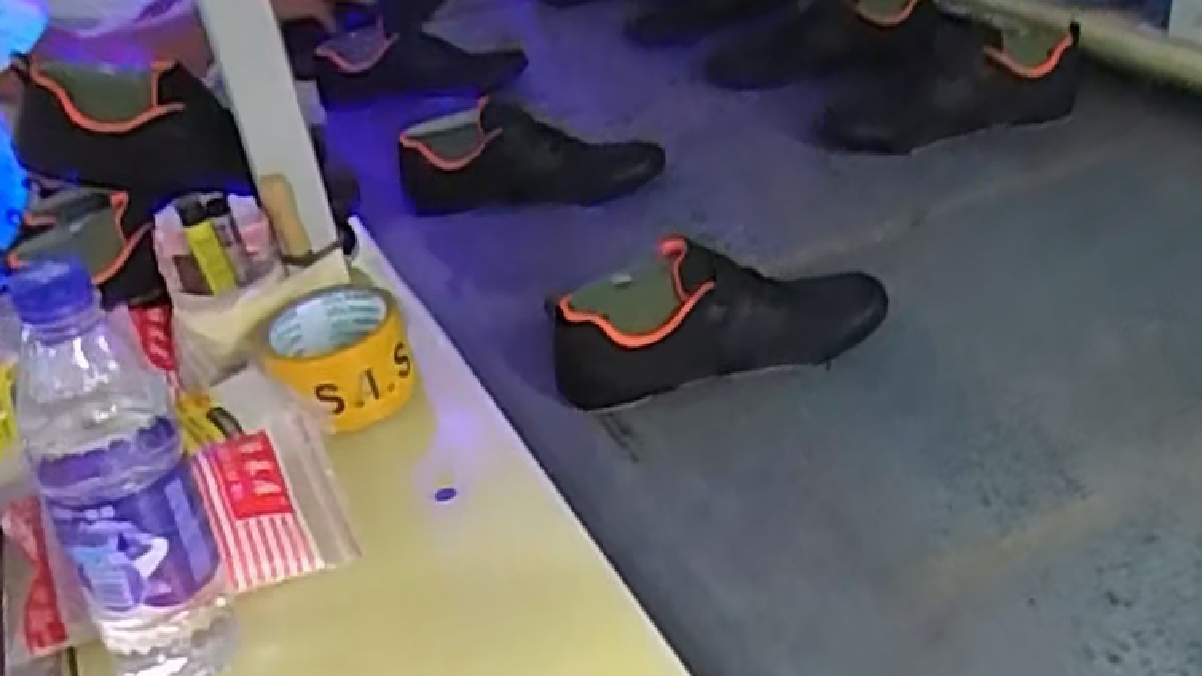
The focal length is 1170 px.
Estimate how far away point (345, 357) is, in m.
0.730
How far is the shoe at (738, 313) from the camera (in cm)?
83.8
